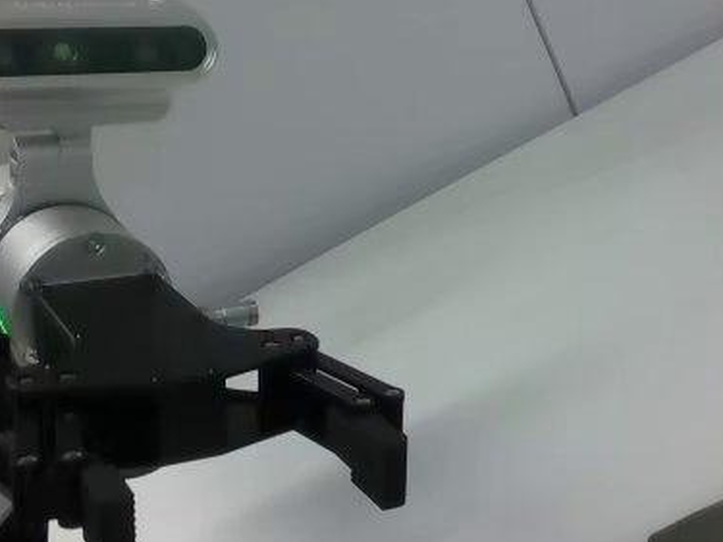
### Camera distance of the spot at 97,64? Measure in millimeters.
381 mm.

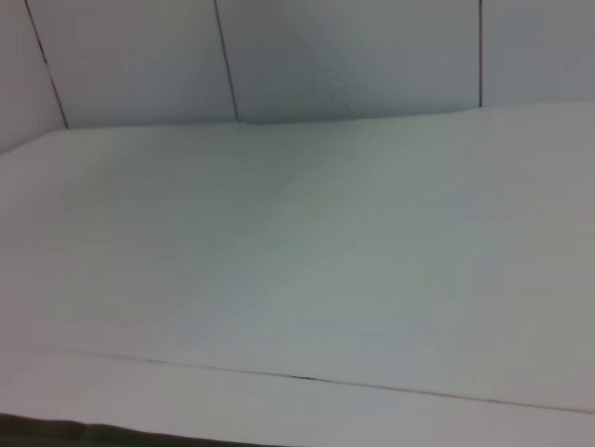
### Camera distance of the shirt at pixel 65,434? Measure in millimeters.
342 mm.

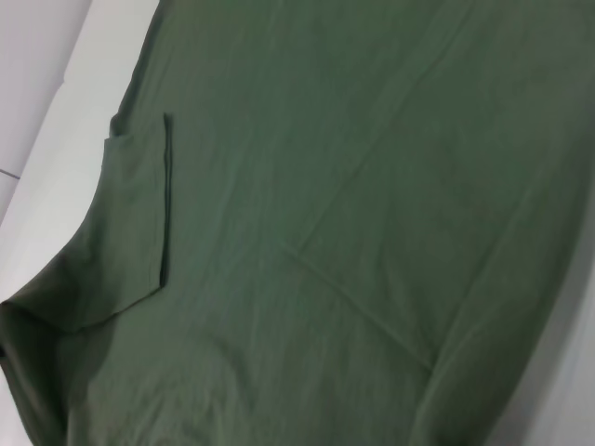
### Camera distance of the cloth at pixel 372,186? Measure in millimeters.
295 mm.

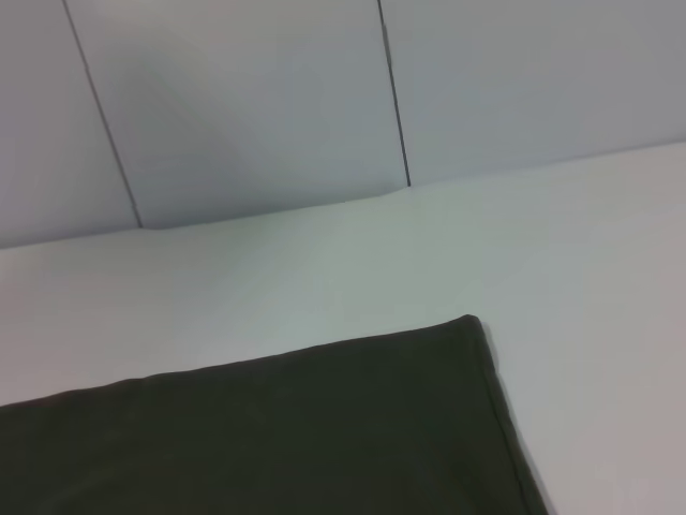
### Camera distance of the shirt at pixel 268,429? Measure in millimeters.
431 mm.

